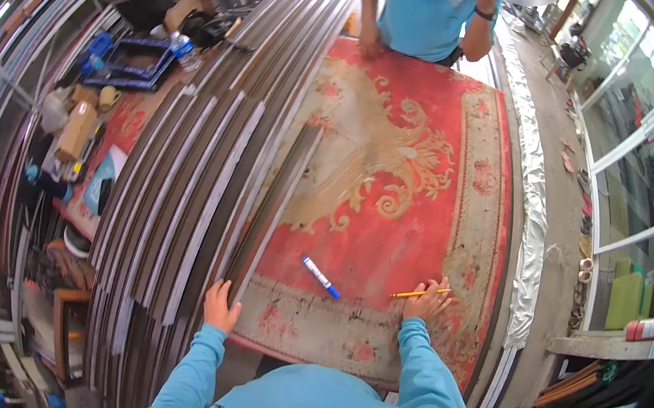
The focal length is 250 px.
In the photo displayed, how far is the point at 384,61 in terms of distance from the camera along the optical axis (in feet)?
2.902

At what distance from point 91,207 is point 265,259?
0.806 metres

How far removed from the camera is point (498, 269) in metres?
0.654

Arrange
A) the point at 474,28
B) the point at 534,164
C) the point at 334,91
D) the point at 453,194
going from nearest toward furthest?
1. the point at 474,28
2. the point at 453,194
3. the point at 334,91
4. the point at 534,164

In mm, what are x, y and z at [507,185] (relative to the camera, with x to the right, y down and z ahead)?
(640, -54, 723)

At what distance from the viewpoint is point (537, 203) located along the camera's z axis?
141.4cm

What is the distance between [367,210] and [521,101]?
231.4cm

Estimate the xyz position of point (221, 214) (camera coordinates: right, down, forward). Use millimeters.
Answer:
(-281, 31, 635)

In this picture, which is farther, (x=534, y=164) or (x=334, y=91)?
(x=534, y=164)

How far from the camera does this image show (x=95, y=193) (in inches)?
27.89

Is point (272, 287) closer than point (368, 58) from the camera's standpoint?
Yes

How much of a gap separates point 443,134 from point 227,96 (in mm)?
732

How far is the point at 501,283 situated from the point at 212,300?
158.8 centimetres

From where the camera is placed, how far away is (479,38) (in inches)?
20.34

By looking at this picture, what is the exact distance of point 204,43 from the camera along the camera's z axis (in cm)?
84.4

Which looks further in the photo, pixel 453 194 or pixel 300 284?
pixel 453 194

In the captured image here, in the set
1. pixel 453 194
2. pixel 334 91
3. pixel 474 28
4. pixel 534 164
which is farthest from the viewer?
pixel 534 164

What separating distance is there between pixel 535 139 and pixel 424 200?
73.15 inches

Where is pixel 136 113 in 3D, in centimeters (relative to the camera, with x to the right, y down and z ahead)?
(-84.5, -39.4, 82.8)

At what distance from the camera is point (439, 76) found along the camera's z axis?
2.841 feet

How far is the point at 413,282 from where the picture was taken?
648 millimetres

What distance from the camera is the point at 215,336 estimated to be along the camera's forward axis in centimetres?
46.2

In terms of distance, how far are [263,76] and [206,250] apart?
0.591 m
